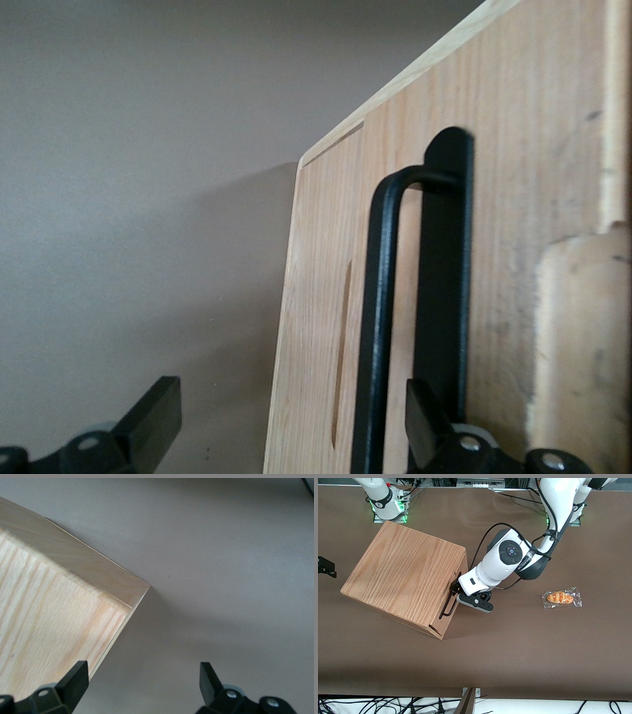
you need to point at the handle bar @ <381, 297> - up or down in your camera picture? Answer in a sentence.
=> That's a move up.
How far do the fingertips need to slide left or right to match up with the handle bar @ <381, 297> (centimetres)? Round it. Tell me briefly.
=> From here, 3cm to the right.
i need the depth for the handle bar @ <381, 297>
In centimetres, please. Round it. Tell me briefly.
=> 13cm or so.
